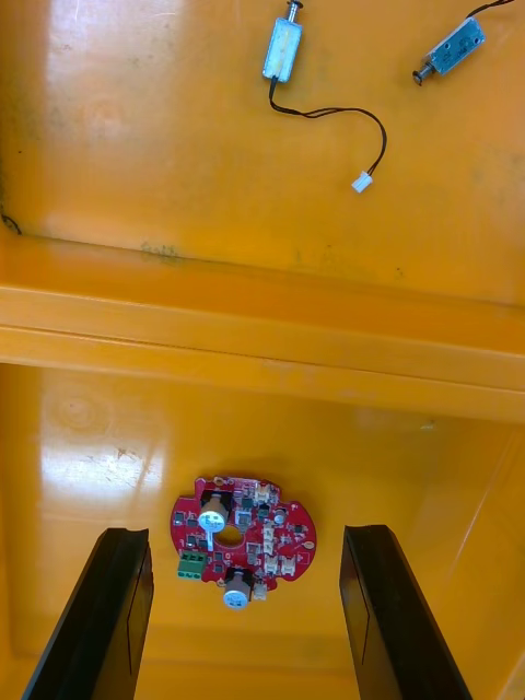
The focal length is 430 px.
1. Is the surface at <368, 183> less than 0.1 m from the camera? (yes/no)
no
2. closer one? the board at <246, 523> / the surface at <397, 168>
The surface at <397, 168> is in front.
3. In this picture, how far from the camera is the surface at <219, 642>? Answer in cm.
Estimated at 31.7 cm.
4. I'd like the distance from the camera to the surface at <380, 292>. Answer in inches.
I'd say 8.5 in.
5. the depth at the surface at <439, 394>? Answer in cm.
The surface at <439, 394> sits about 16.9 cm away.
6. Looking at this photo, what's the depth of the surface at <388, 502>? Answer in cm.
It's 27.2 cm away.
